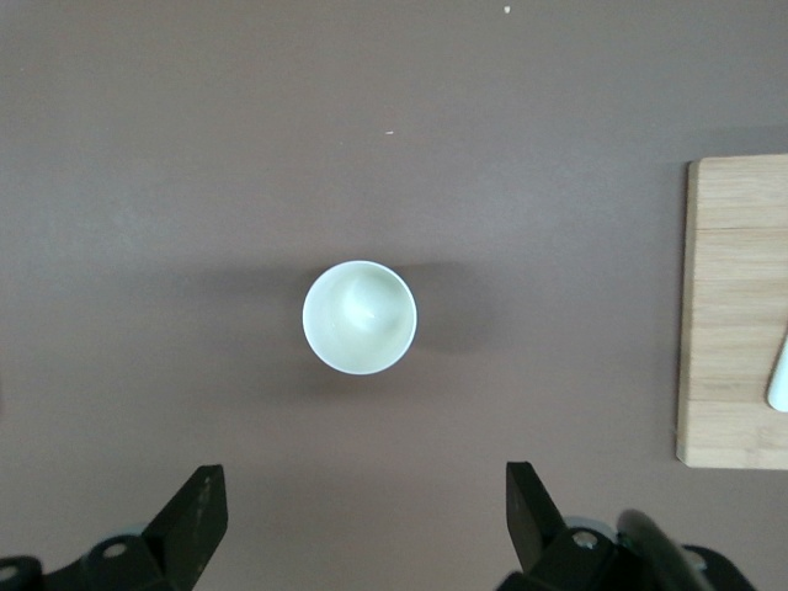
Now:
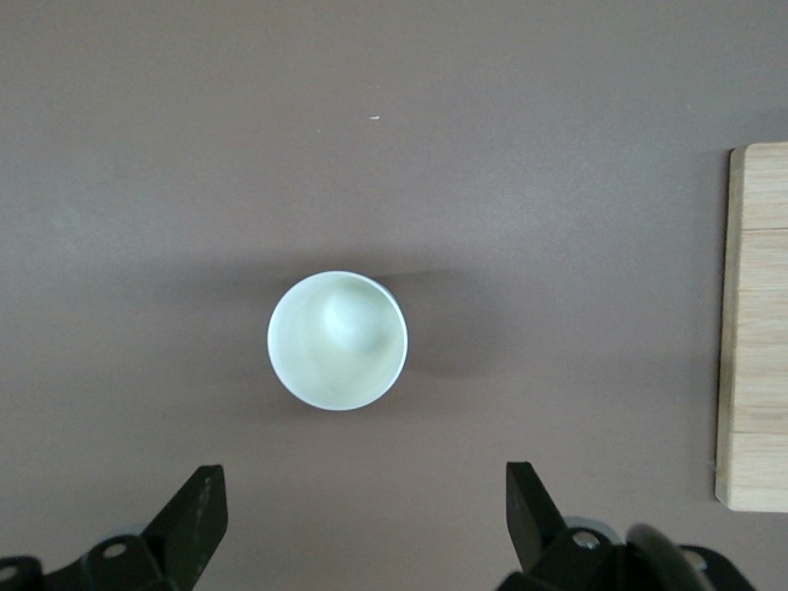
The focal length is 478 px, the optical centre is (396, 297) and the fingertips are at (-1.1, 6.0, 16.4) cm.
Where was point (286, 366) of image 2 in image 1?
[316, 338]
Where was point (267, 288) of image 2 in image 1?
[296, 277]
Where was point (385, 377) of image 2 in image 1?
[396, 351]
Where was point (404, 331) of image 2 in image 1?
[414, 314]
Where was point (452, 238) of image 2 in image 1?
[454, 235]
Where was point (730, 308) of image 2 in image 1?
[687, 295]
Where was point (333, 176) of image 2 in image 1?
[353, 182]
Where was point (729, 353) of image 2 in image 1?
[687, 334]
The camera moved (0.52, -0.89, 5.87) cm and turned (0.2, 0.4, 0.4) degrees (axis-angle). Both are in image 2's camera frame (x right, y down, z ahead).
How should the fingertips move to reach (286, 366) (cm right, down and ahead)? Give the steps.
Match in image 1: (316, 338)
Lens distortion: small
Without the rotation = (316, 338) rotated by (-0.2, -0.4, -0.4) degrees = (313, 340)
Shift in x = 313 - 286 = 27 px
Pixels from centre = 313 - 396 = -83 px
Depth = (focal length × move right - pixels from centre × move ahead) / shift = (478 × 0.52 - (-83) × 5.87) / 27 = (248.56 - (-487.21)) / 27 = 735.77 / 27 = 27.3 cm
Right of the camera = (x - centre x) × depth / focal length = (286 - 396) × 27.3 / 478 = -6.3 cm
Down from the camera = (y - centre y) × depth / focal length = (366 - 297) × 27.3 / 478 = 3.9 cm
From the fingertips = (right, down, depth) - fingertips = (-6.3, 3.9, 27.3) - (-1.1, 6.0, 16.4) = (-5.2, -2.1, 10.9) cm
Between the fingers? no
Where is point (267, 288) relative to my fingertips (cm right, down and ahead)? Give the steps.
Match in image 1: (296, 277)
Lens distortion: small
Without the rotation = (296, 277) rotated by (-0.2, -0.4, -0.4) degrees = (292, 279)
Shift in x = 292 - 267 = 25 px
Pixels from centre = 292 - 396 = -104 px
Depth = (focal length × move right - pixels from centre × move ahead) / shift = (478 × 0.52 - (-104) × 5.87) / 25 = (248.56 - (-610.48)) / 25 = 859.04 / 25 = 34.4 cm
Right of the camera = (x - centre x) × depth / focal length = (267 - 396) × 34.4 / 478 = -9.3 cm
Down from the camera = (y - centre y) × depth / focal length = (288 - 297) × 34.4 / 478 = -0.6 cm
From the fingertips = (right, down, depth) - fingertips = (-9.3, -0.6, 34.4) - (-1.1, 6.0, 16.4) = (-8.2, -6.6, 18.0) cm
Between the fingers? no
